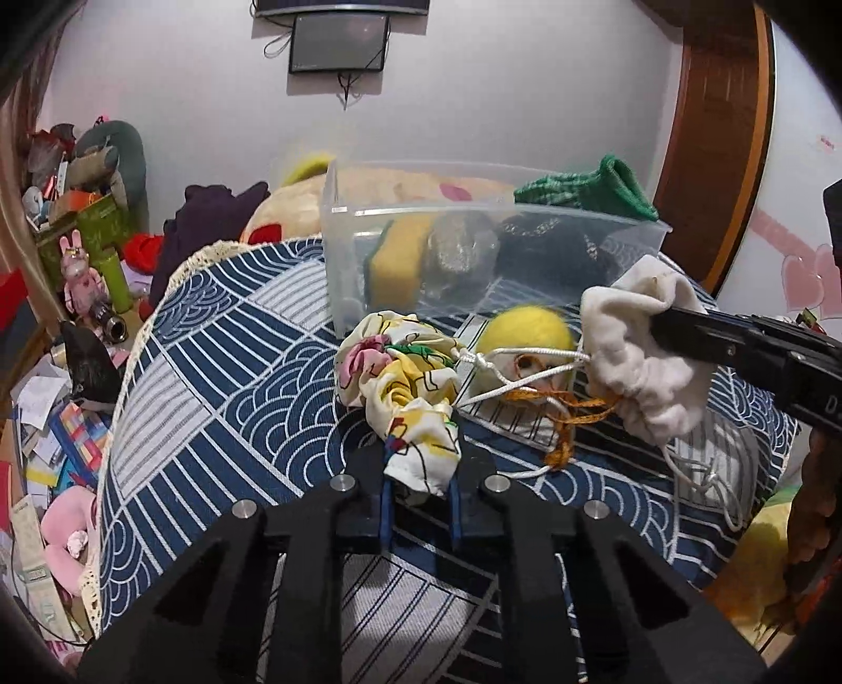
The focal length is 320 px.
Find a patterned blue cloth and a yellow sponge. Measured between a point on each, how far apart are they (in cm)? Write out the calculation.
Patterned blue cloth: pixel (232, 412), depth: about 13.9 cm
Yellow sponge: pixel (393, 269), depth: about 16.8 cm
Offset in the image plane: about 10.8 cm
Depth offset = 16.8 - 13.9 = 2.9 cm
Straight-line distance = sqrt(offset in the image plane^2 + depth offset^2) = sqrt(10.8^2 + 2.9^2) = 11.2 cm
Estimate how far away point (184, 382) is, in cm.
14.9
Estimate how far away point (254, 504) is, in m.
0.065
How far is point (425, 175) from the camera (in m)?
0.280
